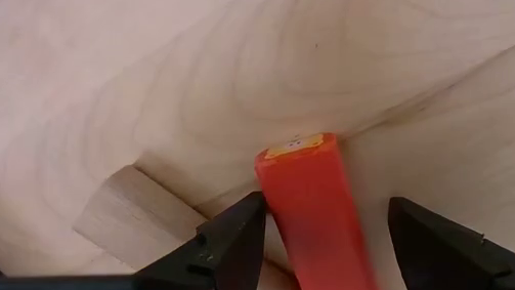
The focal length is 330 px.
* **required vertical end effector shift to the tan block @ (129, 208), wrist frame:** 9 millimeters up
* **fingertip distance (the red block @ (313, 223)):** 15 millimeters
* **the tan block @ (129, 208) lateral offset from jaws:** 60 millimeters left
